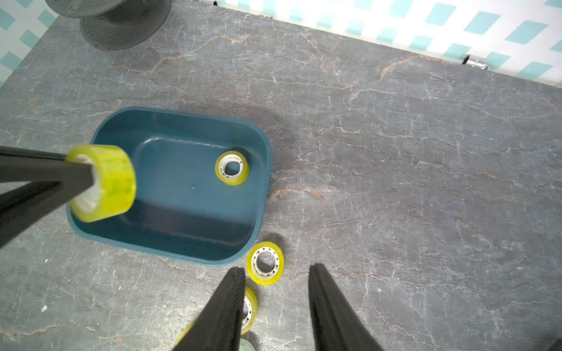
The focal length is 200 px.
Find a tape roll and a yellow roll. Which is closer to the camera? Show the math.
Tape roll: pixel (108, 198), depth ≈ 12.6 cm
Yellow roll: pixel (264, 278), depth ≈ 24.9 cm
Depths: 12.6 < 24.9
Closer: tape roll
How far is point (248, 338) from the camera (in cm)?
24.5
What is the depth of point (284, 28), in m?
0.377
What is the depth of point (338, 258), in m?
0.263
